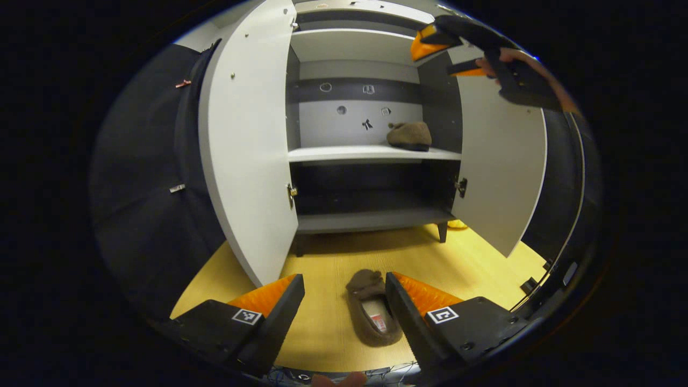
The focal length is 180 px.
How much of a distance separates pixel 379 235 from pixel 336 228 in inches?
8.57

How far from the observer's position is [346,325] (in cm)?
25.7

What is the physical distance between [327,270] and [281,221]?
22.5cm

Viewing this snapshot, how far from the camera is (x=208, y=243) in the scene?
0.76 m

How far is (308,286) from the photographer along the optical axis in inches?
14.62

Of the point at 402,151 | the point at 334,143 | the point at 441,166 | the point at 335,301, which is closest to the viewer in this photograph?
the point at 335,301

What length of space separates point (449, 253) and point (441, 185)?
0.835 feet

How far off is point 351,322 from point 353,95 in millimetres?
798

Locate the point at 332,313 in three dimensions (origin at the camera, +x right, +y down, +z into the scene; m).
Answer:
(-0.024, 0.291, 0.291)

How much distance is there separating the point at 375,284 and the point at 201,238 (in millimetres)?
985

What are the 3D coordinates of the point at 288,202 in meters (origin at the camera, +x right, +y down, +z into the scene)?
(-0.122, 0.017, 0.369)

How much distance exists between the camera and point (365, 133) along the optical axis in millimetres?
625

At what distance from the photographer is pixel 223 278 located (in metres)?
0.36

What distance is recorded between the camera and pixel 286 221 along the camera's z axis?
34.4cm

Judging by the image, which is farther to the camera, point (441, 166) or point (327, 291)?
point (441, 166)

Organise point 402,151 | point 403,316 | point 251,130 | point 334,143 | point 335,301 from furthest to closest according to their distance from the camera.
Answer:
1. point 334,143
2. point 402,151
3. point 335,301
4. point 251,130
5. point 403,316

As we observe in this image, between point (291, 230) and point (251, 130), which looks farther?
point (291, 230)

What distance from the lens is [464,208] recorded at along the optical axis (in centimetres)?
39.0

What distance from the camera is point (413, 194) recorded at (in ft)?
2.04

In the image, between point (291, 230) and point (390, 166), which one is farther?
point (390, 166)

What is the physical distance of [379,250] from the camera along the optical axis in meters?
0.50

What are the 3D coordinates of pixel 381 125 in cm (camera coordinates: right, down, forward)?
(15.1, -31.4, 61.4)

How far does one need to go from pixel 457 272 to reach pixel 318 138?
69.9 centimetres
